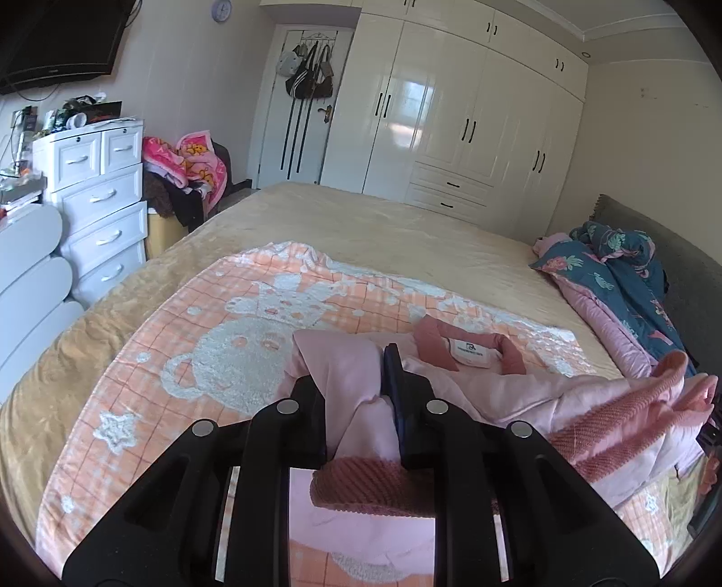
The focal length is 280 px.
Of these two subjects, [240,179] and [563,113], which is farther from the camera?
[240,179]

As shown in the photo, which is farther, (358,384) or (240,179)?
(240,179)

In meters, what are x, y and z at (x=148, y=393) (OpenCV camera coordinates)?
(-0.273, 0.136, 0.261)

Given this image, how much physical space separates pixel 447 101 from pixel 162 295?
8.152ft

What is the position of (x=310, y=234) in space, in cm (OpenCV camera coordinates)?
(-15.4, -16.5, 83.4)

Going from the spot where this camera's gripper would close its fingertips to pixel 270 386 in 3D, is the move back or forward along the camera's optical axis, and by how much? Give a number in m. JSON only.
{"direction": "forward", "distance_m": 0.217}

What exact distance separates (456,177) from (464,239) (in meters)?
1.337

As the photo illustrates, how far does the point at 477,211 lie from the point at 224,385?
2.597 m

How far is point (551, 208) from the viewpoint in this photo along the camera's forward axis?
7.485 feet

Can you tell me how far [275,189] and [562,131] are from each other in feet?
8.854

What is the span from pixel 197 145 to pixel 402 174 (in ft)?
5.627

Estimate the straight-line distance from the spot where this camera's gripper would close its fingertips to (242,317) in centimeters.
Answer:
36.7

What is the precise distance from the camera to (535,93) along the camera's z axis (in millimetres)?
1739

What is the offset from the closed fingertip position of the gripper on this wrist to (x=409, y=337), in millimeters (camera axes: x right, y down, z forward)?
(84, 51, 337)

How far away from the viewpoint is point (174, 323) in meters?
0.371

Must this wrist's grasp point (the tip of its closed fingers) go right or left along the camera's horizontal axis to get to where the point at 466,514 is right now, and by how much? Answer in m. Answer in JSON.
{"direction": "right", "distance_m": 0.023}

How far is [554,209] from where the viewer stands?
2.284 meters

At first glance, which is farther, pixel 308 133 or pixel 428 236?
pixel 308 133

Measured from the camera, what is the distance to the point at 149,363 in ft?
0.971

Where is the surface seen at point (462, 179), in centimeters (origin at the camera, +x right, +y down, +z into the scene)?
(92.7, -98.8, 227.3)

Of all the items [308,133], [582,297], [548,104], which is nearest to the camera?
[582,297]

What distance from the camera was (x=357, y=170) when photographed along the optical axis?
2.317 m

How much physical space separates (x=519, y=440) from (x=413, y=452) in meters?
0.032

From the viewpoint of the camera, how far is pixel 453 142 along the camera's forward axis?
2115mm

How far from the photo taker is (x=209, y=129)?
1.831m

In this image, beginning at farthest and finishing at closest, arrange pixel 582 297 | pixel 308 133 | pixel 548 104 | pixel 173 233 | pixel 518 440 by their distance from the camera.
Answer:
pixel 308 133 → pixel 548 104 → pixel 173 233 → pixel 582 297 → pixel 518 440

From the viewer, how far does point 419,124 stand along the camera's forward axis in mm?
2069
